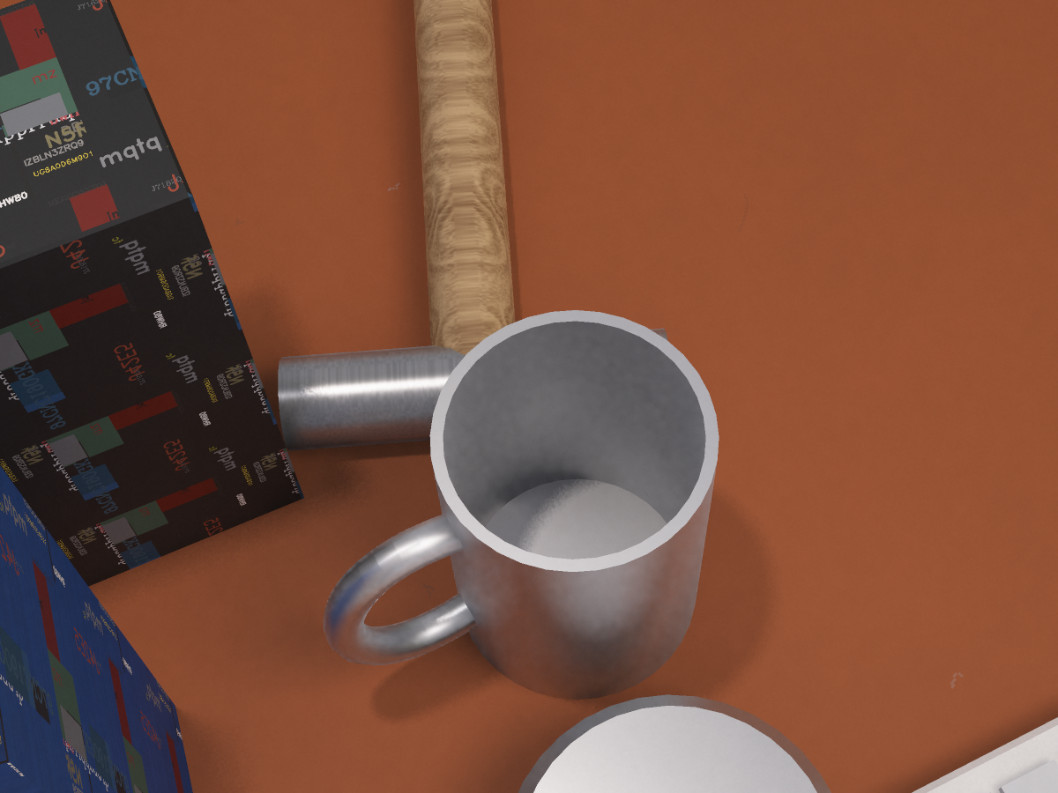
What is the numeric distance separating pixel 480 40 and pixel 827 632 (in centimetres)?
21.1

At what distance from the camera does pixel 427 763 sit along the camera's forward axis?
47.5 centimetres

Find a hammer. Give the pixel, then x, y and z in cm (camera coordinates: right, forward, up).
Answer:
[454, 252], at (-2.2, 51.6, 4.2)

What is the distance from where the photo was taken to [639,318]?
533 mm

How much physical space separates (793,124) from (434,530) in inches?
8.56

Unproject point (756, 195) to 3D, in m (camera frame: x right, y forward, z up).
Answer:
(0.071, 0.551, 0.063)

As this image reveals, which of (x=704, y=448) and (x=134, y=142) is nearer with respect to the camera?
(x=134, y=142)

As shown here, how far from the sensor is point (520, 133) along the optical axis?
564mm

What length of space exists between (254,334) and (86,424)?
0.12 m

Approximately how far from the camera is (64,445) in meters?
0.43

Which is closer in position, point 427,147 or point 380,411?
point 380,411

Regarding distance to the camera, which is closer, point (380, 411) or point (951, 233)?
point (380, 411)

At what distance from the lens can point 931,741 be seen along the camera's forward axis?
47.3cm

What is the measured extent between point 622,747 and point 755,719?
0.03m

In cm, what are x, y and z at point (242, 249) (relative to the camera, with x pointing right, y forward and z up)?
(-8.8, 54.8, 4.5)

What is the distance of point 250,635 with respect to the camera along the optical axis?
0.49 m

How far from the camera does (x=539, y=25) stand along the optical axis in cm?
58.3

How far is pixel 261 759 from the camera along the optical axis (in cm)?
47.6
